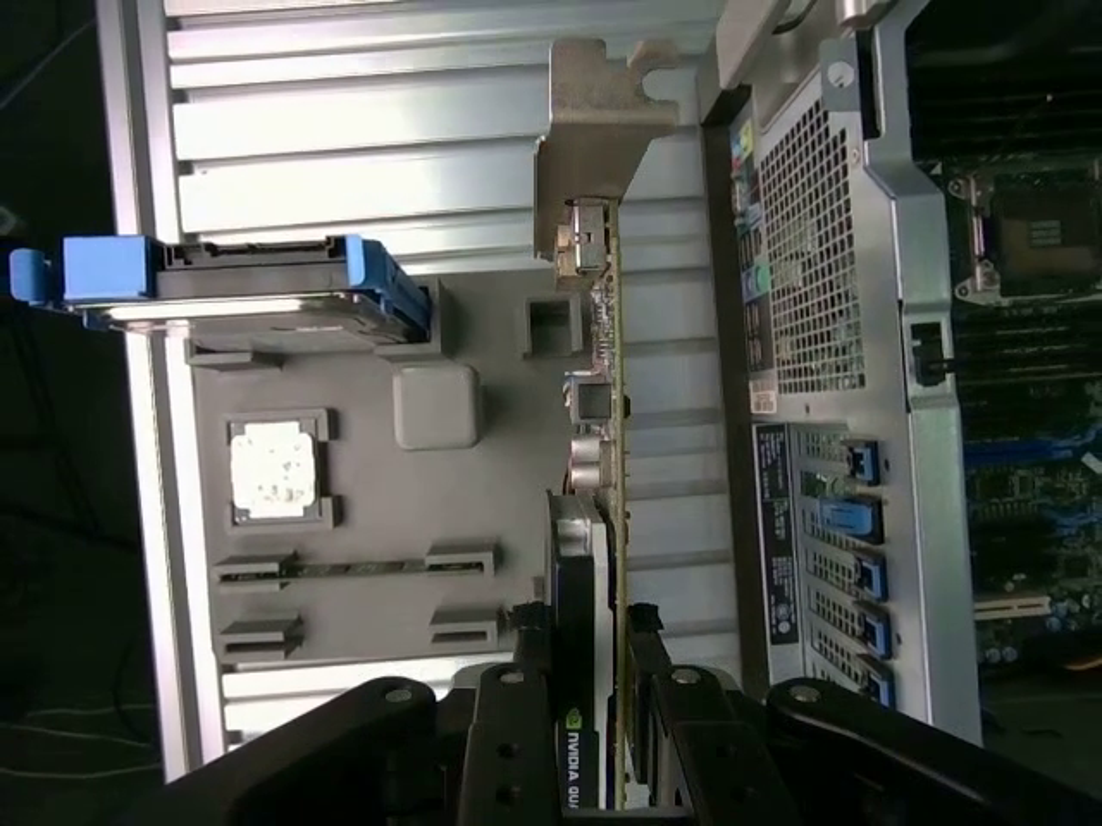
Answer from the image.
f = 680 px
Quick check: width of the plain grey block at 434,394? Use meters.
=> Somewhere near 0.028 m.
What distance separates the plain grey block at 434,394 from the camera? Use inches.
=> Close to 9.1 in.
